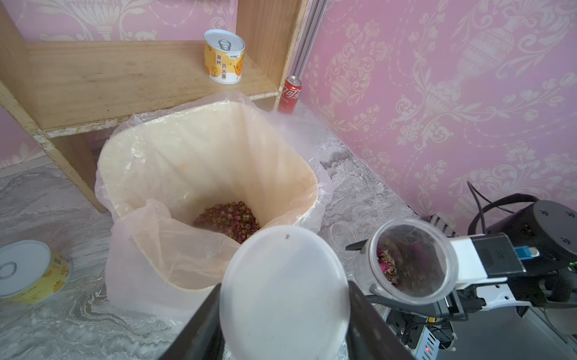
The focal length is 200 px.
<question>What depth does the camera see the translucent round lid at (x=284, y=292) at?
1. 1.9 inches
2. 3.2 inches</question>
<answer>2</answer>
